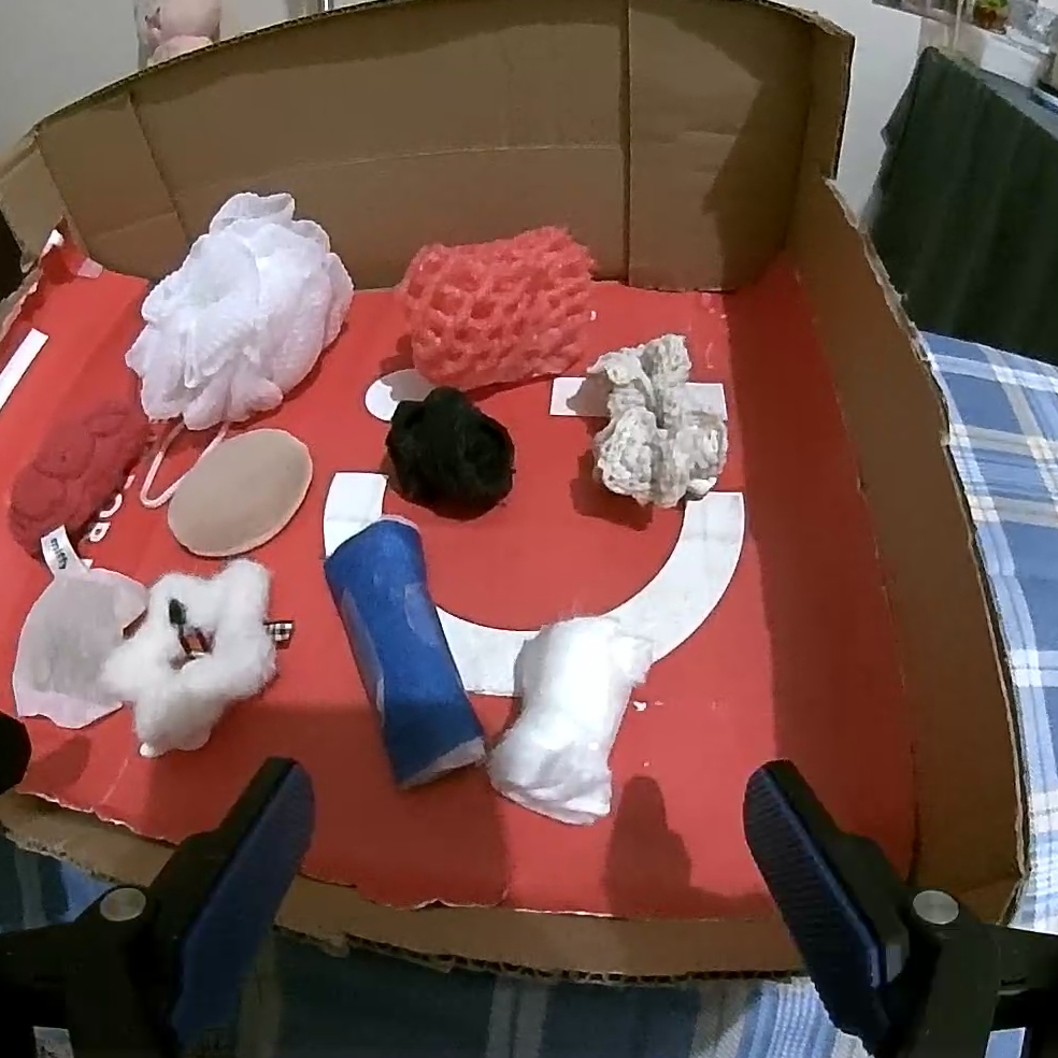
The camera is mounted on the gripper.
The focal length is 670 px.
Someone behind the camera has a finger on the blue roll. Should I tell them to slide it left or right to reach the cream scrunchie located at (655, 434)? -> right
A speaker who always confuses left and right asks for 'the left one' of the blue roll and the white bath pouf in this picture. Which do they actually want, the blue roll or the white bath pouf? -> the blue roll
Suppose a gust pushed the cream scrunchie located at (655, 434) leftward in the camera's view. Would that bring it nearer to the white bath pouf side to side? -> yes
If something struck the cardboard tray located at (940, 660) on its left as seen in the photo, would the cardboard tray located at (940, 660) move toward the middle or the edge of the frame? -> the edge
